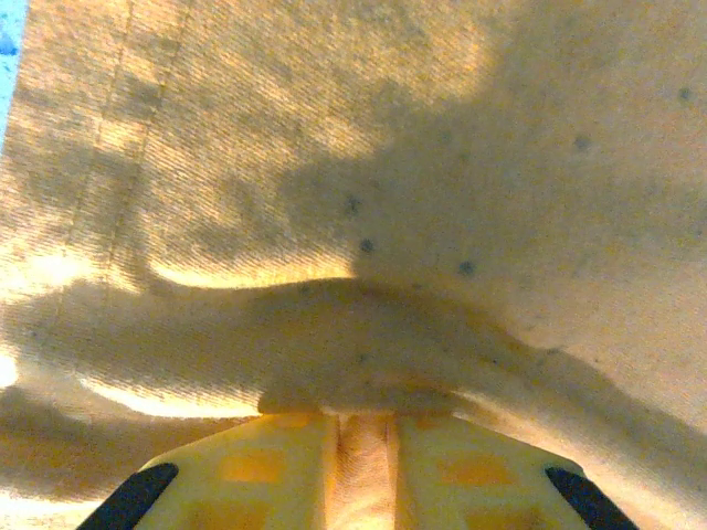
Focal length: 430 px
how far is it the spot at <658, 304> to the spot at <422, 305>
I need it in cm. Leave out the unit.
4.7

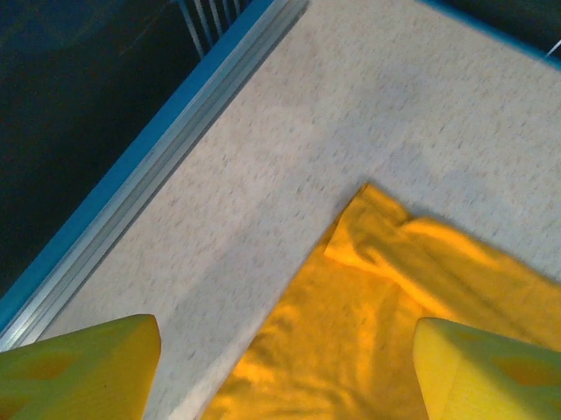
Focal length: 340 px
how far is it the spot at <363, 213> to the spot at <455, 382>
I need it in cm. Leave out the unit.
27.3

